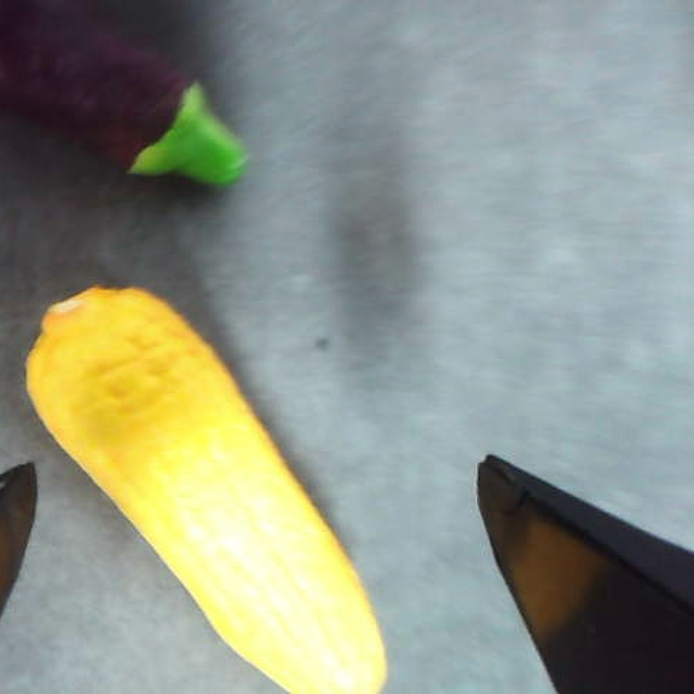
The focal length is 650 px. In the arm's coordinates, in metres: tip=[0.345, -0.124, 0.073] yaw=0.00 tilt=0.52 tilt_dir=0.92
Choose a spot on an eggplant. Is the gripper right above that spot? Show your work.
Eggplant: pixel (16, 64)
Going straight down, the gripper lands at: (226, 466)
Gap right in the image ≈ -0.047 m
Gap up in the image ≈ 0.095 m
Image right, in the arm's axes = (cos(yaw), sin(yaw)) = (cos(0.00), sin(0.00)) = (1.000, 0.000)
Image up, in the arm's axes = (-sin(yaw), cos(yaw)) = (0.000, 1.000)
Move = gap right × image right + gap up × image up = -0.047 × (1.000, 0.000) + 0.095 × (0.000, 1.000) = (-0.047, 0.095) m
Goal = tip + move = (0.345, -0.124) + (-0.047, 0.095) = (0.298, -0.029) m
Length of the move = √((-0.047)² + 0.095²) = 0.106 m
Lined up (within 0.02 m)? 0.106 ≥ 0.02, so no
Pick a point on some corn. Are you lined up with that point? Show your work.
Corn: pixel (200, 493)
Going straight down, the gripper lands at: (226, 466)
Gap right in the image ≈ -0.006 m
Gap up in the image ≈ -0.006 m
Image right, in the arm's axes = (cos(yaw), sin(yaw)) = (cos(0.00), sin(0.00)) = (1.000, 0.000)
Image up, in the arm's axes = (-sin(yaw), cos(yaw)) = (0.000, 1.000)
Move = gap right × image right + gap up × image up = -0.006 × (1.000, 0.000) + (-0.006) × (0.000, 1.000) = (-0.006, -0.006) m
Goal = tip + move = (0.345, -0.124) + (-0.006, -0.006) = (0.339, -0.130) m
Length of the move = √((-0.006)² + (-0.006)²) = 0.008 m
Lined up (within 0.02 m)? 0.008 < 0.02, so yes
